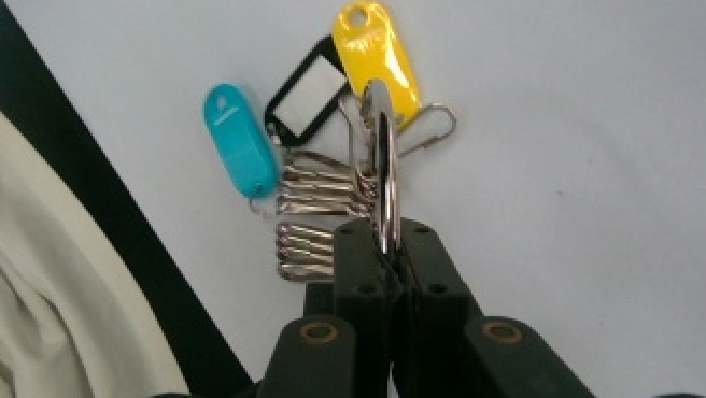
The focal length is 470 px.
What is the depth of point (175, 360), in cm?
29.0
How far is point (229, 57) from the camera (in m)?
0.19
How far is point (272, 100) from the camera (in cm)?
18.3
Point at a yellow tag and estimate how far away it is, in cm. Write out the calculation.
Location: (369, 48)
Edges: (347, 76), (403, 53)
Span in the image = √((403 − 347)² + (76 − 53)²) = 61 px
True span ≈ 2.1 cm
Depth = focal length × true span ÷ span in the image = 470 × 2.1 ÷ 61 = 16.2 cm
